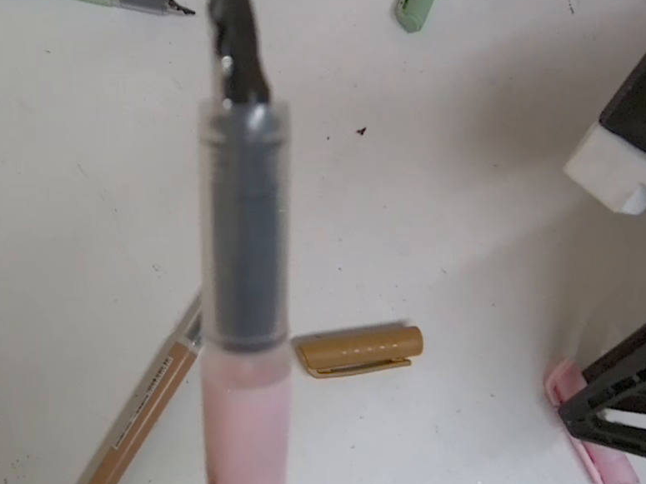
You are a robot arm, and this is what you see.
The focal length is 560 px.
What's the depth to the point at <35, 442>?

About 214 mm.

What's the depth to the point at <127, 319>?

About 240 mm.

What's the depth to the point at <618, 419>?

About 272 mm.

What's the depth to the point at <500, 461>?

About 257 mm.

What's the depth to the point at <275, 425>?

About 73 mm.

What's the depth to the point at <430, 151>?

About 305 mm.

